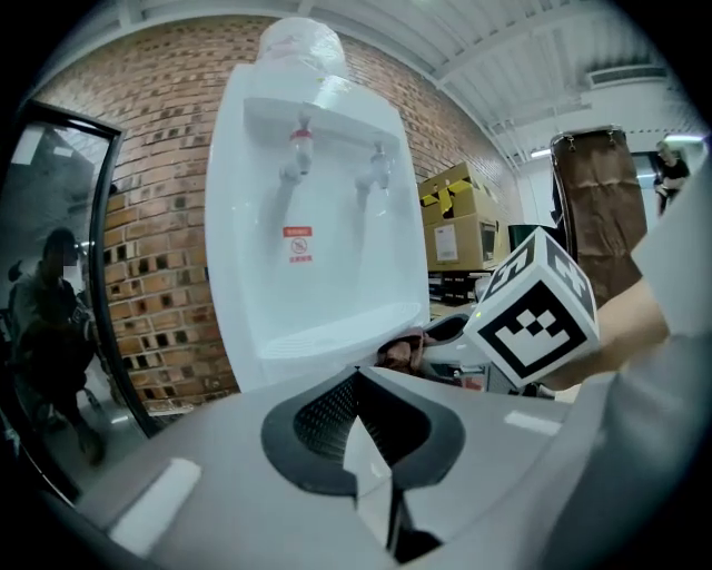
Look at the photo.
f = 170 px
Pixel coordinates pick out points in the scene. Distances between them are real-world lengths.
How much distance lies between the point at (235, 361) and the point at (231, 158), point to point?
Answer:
Estimated: 7.8 in.
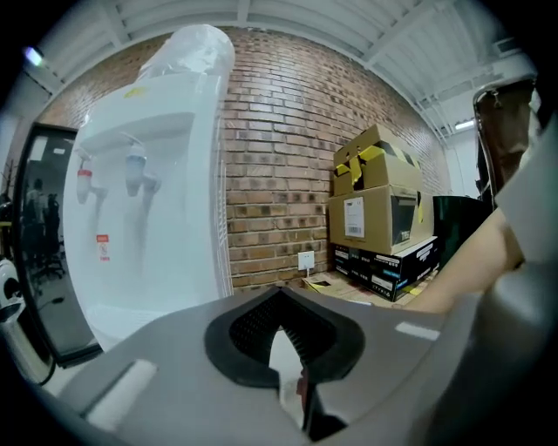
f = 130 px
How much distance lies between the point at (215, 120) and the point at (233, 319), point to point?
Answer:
Estimated: 9.3 in.
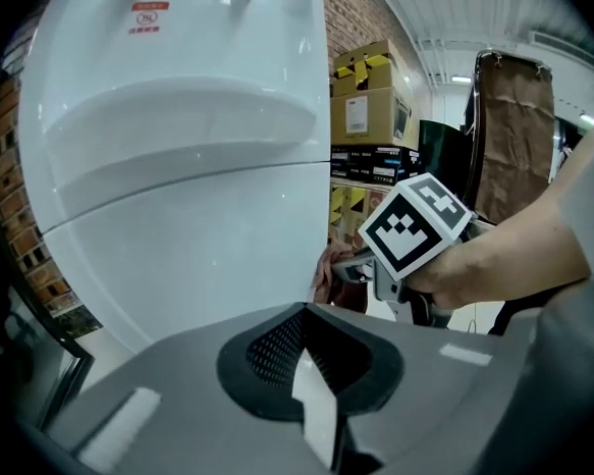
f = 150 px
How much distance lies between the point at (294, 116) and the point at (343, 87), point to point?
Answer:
Estimated: 26.9 in.
